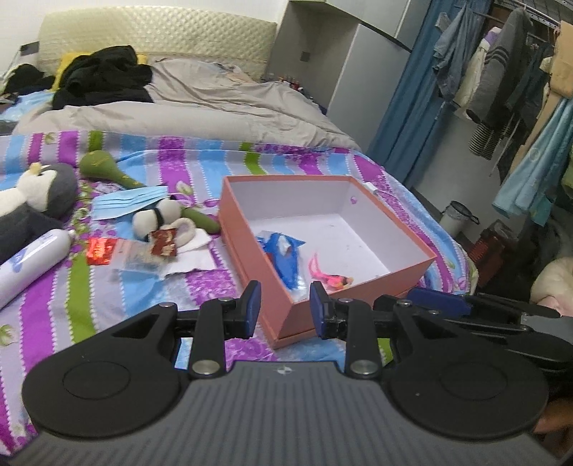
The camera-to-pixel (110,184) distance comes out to 55.9 cm.
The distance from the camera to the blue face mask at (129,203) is 51.1 cm.
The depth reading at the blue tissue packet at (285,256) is 48.9 cm.
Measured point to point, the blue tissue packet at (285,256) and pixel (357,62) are 199.2 cm apart.
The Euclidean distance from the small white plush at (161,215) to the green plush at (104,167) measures 26.9 cm.
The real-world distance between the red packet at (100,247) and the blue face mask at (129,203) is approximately 13.3 cm.
